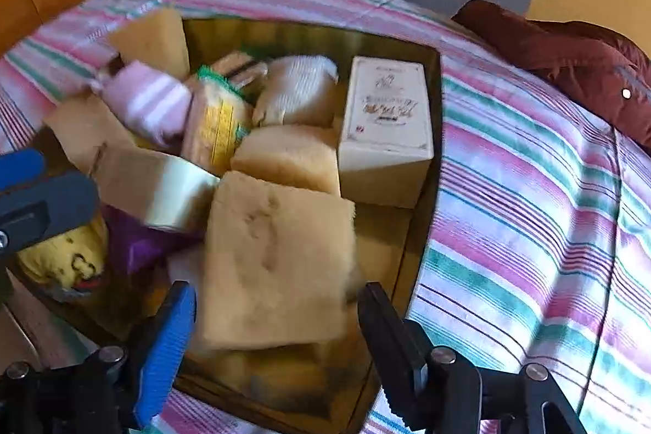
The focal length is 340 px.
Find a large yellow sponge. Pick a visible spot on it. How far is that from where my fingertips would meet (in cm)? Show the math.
Where the fingertips would meet: at (278, 291), depth ~ 12.9 cm
Large yellow sponge: at (278, 245), depth ~ 13.7 cm
Forward = object depth - fingertip depth = 13.7 - 12.9 = 0.8 cm
Right of the fingertips ~ 0.0 cm
Down from the fingertips ~ -1.7 cm
Straight-line distance = sqrt(forward**2 + right**2 + down**2) = sqrt(0.8**2 + 0.0**2 + (-1.7)**2) = 1.9 cm
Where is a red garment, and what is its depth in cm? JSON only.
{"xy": [546, 45], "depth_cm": 24.0}
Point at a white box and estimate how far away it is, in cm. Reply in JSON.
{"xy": [385, 146], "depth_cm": 17.1}
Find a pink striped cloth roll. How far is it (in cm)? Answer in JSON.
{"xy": [147, 99], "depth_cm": 20.8}
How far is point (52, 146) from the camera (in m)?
0.217
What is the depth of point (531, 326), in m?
0.156
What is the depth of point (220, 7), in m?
0.412
